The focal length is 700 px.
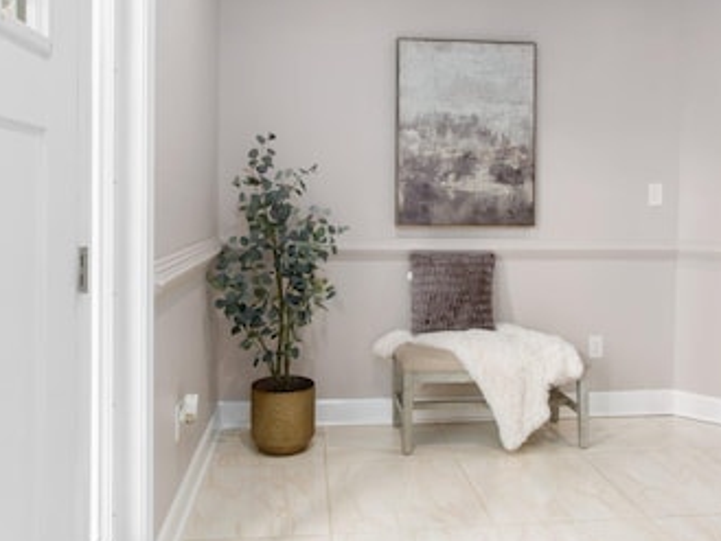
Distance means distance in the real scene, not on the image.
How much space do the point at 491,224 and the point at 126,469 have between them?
215 cm

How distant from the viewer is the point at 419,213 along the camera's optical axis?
3426 millimetres

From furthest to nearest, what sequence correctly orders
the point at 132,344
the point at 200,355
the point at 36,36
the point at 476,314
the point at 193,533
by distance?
the point at 476,314 → the point at 200,355 → the point at 193,533 → the point at 132,344 → the point at 36,36

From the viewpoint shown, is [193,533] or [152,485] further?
[193,533]

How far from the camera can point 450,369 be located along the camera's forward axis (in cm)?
305

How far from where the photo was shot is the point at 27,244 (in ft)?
3.93

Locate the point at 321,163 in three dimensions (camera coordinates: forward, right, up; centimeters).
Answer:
(338, -19, 53)

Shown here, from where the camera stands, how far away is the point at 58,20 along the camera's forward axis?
4.27ft

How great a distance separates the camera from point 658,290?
3.63 meters

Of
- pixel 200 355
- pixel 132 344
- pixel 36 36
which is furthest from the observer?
pixel 200 355

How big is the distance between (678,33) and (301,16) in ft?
6.41

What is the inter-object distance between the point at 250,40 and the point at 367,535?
2251mm

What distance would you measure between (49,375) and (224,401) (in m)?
2.17

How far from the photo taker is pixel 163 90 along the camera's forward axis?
6.71 feet

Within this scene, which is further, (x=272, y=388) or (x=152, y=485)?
(x=272, y=388)

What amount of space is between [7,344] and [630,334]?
3.18 metres

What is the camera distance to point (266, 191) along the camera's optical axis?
308 centimetres

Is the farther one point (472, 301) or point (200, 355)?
point (472, 301)

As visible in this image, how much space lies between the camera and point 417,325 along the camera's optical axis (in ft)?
11.3

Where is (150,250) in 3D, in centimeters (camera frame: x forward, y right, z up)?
(187, -56, 6)

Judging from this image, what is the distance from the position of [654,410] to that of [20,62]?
3447mm

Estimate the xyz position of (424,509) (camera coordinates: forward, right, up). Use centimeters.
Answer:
(258, 23, -85)

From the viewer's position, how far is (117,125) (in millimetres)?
1793
